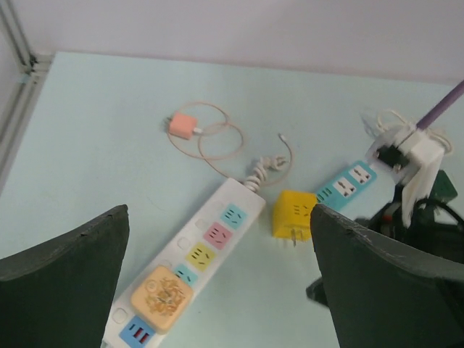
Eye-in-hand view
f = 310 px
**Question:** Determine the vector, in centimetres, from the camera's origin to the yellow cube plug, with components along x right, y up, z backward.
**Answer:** (11.1, -6.1, -47.7)

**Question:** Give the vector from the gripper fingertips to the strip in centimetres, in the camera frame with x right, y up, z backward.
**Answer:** (-0.2, -4.0, -34.4)

